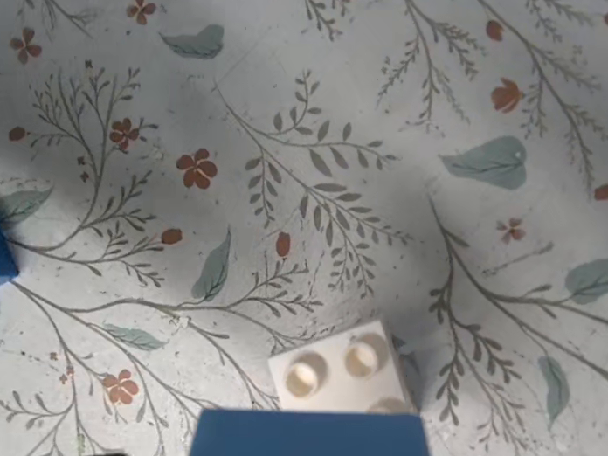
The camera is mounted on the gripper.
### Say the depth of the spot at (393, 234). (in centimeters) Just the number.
24

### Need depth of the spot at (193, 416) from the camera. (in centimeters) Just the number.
25

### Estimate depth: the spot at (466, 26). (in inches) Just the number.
10

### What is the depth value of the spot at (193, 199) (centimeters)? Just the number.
26

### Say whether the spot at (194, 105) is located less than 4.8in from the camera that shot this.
no

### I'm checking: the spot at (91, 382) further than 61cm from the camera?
no

